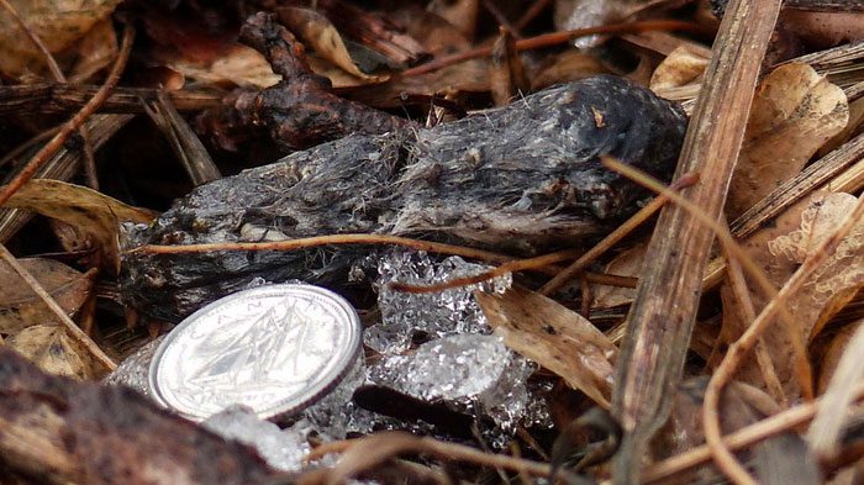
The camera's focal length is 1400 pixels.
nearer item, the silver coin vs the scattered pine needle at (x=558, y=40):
silver coin
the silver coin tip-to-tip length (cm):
2
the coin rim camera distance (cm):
11
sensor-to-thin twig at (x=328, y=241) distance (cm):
12
